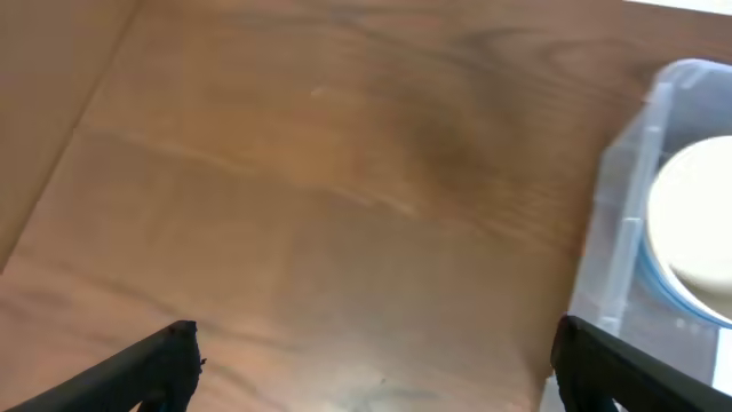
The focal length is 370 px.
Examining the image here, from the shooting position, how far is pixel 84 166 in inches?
20.21

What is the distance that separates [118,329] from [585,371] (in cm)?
52.3

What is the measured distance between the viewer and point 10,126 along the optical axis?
544 millimetres

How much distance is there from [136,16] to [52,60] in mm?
146

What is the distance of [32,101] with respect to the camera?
0.552 metres

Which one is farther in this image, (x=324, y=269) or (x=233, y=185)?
(x=233, y=185)

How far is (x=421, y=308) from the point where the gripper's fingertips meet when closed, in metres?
0.337

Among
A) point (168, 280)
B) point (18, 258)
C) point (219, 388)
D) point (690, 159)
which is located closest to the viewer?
point (690, 159)

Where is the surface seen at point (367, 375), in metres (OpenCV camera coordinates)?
(-0.001, 0.186, 0.405)

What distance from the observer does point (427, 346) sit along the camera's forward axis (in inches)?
15.99

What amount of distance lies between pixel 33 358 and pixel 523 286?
594mm

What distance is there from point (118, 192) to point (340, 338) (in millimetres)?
357

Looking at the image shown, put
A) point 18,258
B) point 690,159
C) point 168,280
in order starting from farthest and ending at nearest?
point 18,258 > point 168,280 > point 690,159

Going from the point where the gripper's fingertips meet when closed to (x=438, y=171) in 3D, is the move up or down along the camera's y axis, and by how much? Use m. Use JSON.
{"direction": "up", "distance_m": 0.077}

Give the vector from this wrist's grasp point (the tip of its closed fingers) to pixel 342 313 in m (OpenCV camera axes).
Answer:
(-0.029, 0.088, 0.330)

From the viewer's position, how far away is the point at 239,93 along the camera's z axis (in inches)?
20.23

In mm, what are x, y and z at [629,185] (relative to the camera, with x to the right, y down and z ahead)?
(205, -16, 289)

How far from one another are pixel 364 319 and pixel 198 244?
0.229 m

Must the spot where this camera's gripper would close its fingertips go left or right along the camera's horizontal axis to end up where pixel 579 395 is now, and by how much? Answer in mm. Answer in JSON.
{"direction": "right", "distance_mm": 51}

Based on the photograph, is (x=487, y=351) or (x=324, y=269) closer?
(x=487, y=351)

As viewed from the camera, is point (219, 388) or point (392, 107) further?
point (392, 107)

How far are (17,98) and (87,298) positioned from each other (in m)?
0.340

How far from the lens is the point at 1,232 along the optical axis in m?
0.502

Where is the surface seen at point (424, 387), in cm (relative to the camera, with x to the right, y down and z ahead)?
(6.1, 19.4, 39.6)

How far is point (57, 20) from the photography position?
58.1 cm

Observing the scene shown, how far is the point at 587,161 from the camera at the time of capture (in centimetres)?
43.5

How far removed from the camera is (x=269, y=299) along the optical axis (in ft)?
1.438
